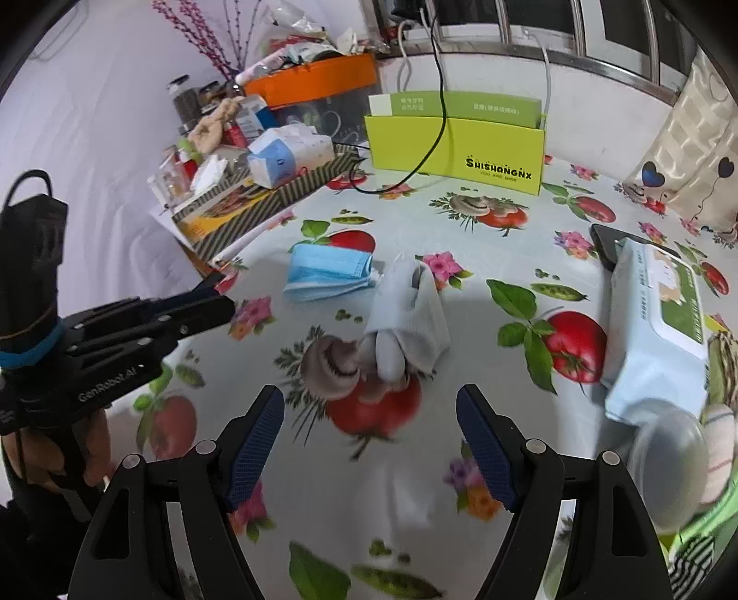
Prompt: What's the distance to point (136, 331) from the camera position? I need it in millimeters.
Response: 107 millimeters.

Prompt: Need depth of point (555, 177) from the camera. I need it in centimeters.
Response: 34.6 centimeters.

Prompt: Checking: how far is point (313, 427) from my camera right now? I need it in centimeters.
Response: 18.2 centimeters.

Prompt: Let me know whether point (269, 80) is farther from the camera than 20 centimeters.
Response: Yes.

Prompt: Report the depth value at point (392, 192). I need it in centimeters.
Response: 36.4 centimeters.

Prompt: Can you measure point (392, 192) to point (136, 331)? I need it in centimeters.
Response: 34.5 centimeters.

